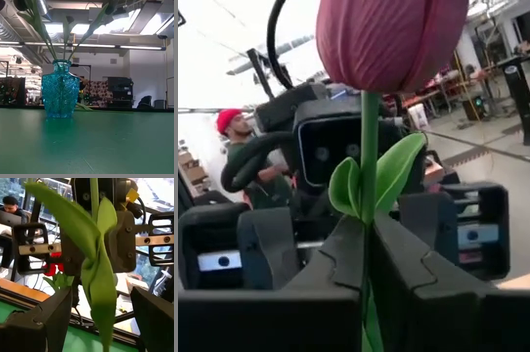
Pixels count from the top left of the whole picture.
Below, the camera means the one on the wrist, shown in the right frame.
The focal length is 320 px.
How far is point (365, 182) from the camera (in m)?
0.100
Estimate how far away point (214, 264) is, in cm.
17.7
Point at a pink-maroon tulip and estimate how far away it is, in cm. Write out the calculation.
Location: (388, 42)
Opposite edges: (317, 47), (455, 47)
Apparent size = 455 - 317 = 138 px
True size ≈ 3.7 cm
Distance = focal length * true size / apparent size = 320 * 3.7 / 138 = 8.6 cm
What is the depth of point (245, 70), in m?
4.568
